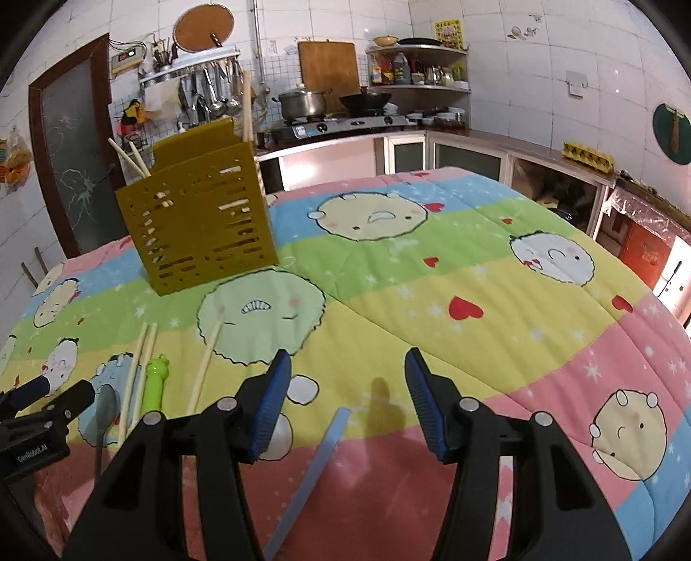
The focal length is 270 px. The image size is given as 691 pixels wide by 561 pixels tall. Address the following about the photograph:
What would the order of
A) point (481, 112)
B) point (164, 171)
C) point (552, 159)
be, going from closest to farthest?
point (164, 171) → point (552, 159) → point (481, 112)

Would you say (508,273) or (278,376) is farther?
(508,273)

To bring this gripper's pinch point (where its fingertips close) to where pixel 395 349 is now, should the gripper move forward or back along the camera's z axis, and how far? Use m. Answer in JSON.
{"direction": "forward", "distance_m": 0.040}

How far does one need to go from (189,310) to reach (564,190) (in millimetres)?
1702

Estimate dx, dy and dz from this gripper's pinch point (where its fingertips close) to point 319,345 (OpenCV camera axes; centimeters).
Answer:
(-2.0, 0.6, 5.1)

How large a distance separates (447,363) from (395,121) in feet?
5.010

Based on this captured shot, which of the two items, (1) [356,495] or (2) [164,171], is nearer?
(1) [356,495]

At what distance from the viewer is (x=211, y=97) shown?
1.052 metres

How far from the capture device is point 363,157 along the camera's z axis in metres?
1.314

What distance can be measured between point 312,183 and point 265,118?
0.608 m

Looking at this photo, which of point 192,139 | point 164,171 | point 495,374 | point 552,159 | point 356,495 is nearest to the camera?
point 356,495

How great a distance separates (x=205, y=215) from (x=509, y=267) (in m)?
0.289

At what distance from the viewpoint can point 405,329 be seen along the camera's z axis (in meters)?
0.181

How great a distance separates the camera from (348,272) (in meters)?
0.241

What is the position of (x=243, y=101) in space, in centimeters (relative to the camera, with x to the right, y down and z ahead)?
(-11.7, -20.7, 23.5)

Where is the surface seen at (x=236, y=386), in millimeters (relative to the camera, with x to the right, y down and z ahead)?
(-73, 68, 156)

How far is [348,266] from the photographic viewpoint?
0.819 feet

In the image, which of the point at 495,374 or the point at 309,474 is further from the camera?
the point at 495,374

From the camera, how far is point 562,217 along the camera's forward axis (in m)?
0.919

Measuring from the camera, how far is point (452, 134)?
1217mm

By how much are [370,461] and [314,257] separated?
0.655ft

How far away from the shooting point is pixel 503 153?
101.7 cm

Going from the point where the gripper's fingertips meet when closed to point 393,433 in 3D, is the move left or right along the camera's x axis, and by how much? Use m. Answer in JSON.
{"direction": "right", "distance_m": 0.024}

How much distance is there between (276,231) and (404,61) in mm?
1931

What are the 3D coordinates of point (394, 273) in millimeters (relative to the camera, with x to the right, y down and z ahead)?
(41, -9, 230)

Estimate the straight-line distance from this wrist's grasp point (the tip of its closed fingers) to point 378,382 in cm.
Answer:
3.7

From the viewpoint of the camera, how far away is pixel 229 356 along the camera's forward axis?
176 mm
